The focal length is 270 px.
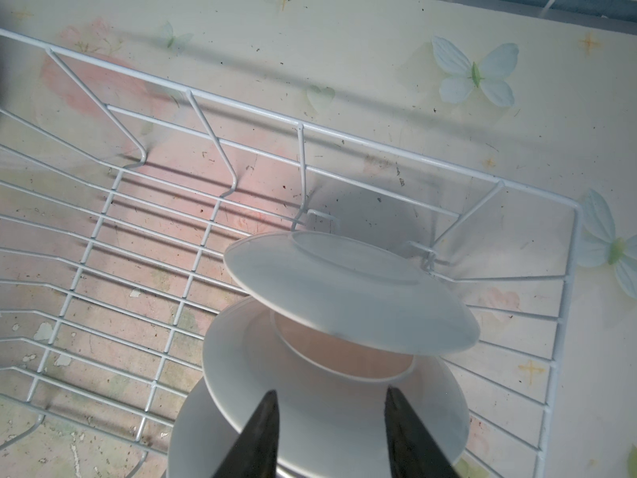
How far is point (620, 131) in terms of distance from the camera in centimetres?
30.3

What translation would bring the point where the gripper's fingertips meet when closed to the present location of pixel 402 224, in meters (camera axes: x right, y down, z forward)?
(0.091, -0.069, 0.203)

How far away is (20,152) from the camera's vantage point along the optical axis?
1.090 feet

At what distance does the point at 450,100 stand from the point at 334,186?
0.555 ft

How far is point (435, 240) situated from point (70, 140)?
1.426 feet

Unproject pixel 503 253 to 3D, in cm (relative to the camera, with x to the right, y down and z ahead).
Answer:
(20.2, 1.5, 28.5)

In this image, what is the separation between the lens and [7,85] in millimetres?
348

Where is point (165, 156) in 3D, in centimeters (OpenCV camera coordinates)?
(-17.6, -8.8, 32.3)

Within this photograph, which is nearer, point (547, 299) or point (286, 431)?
point (286, 431)

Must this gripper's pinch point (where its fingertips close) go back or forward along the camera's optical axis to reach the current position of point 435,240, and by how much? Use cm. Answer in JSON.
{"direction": "forward", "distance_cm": 19.7}

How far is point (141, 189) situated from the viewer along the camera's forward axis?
0.317 m

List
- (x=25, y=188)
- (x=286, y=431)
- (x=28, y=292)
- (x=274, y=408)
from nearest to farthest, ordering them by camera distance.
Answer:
(x=274, y=408)
(x=286, y=431)
(x=28, y=292)
(x=25, y=188)

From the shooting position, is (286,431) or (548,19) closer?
(286,431)

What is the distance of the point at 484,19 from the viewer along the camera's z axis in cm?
33.6

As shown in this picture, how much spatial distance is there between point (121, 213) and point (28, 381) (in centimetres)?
18.4

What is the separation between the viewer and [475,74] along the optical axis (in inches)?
12.71

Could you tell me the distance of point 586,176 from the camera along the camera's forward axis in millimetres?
295

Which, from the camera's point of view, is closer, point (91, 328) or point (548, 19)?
point (91, 328)

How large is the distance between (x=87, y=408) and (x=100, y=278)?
0.124 meters

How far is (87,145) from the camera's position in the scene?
330 mm

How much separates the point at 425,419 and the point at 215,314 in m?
0.225

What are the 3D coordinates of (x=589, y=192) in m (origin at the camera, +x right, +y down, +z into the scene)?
(0.305, -0.049, 0.292)

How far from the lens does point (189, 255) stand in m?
0.301

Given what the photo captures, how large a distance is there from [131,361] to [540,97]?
0.535 meters

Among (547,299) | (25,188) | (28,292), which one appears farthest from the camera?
(25,188)

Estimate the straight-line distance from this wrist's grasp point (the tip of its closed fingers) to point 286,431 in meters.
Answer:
0.038

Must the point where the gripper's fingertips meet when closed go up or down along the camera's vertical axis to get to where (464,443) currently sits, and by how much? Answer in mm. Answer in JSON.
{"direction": "down", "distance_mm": 49}
